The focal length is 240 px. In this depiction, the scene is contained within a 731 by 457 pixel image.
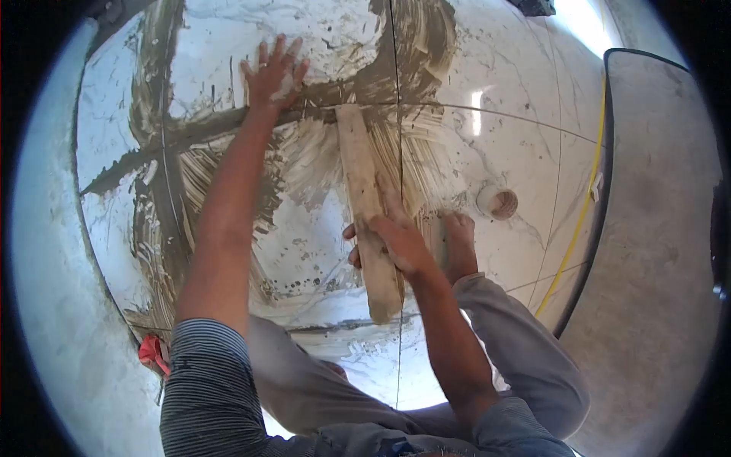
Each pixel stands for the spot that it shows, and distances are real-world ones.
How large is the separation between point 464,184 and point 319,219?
316 millimetres

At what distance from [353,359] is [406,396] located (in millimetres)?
359

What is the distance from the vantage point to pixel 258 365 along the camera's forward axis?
366 mm

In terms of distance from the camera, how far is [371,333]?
0.602m

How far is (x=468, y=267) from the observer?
495mm

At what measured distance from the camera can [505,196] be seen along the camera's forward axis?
0.499m

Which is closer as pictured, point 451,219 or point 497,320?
point 497,320

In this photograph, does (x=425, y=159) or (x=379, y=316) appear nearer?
(x=379, y=316)

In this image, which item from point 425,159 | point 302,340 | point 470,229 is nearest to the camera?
point 425,159

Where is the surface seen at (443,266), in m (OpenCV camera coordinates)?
(0.168, 0.066, 0.531)

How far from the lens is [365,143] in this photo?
13.64 inches

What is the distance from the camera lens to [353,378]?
2.232ft

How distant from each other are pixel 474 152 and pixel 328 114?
31.0cm

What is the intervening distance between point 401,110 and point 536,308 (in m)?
0.855

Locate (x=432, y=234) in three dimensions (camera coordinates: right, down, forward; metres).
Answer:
(0.134, -0.009, 0.507)

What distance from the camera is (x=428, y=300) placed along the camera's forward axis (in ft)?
0.999

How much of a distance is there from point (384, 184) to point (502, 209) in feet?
1.153

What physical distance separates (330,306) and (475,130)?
1.716 ft

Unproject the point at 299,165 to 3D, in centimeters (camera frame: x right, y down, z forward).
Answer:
(-13.5, -13.6, 40.7)

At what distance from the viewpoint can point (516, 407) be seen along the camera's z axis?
0.616ft

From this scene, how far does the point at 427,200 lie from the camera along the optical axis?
1.556 ft

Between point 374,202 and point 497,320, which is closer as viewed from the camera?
point 374,202

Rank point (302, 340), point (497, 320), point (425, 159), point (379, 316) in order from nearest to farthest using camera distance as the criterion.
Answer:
point (379, 316) < point (497, 320) < point (425, 159) < point (302, 340)
